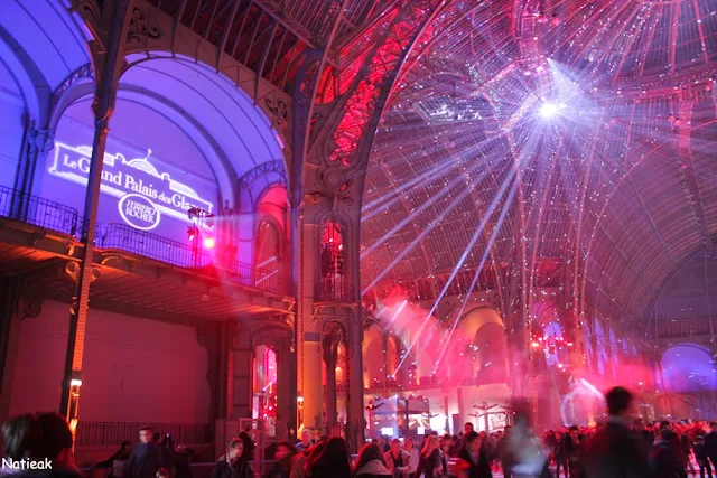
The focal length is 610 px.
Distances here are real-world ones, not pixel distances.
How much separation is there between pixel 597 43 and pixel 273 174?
19783 millimetres

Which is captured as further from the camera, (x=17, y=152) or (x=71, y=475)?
(x=17, y=152)

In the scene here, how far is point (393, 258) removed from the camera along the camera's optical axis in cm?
4681

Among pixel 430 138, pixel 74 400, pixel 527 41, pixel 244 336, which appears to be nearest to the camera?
pixel 74 400

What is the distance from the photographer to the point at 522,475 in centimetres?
663

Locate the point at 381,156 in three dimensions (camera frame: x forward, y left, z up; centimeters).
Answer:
(3831, -145, 522)

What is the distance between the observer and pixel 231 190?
926 inches

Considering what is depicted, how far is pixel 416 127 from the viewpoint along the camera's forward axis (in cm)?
3650

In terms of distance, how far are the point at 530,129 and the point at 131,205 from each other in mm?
26219

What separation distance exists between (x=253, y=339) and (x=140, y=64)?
1029cm

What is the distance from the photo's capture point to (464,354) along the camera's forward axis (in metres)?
45.4

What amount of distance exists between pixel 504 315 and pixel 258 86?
88.6ft

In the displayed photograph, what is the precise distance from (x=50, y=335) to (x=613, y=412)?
17.0 metres

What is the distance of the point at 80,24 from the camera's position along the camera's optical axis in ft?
51.3

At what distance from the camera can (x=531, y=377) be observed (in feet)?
128

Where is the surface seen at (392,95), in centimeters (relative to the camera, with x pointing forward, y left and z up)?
(2419, -136, 570)

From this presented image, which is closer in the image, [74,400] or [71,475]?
[71,475]

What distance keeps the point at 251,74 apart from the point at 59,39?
5978 millimetres

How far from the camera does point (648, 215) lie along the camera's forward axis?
49062mm

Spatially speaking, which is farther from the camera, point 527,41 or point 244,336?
point 527,41

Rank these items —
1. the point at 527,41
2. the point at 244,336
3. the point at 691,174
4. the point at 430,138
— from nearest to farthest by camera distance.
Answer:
the point at 244,336
the point at 527,41
the point at 430,138
the point at 691,174

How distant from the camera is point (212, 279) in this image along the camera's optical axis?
18.3 meters

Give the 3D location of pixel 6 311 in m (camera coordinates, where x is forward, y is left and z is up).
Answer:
(16.16, 9.36, -1.93)
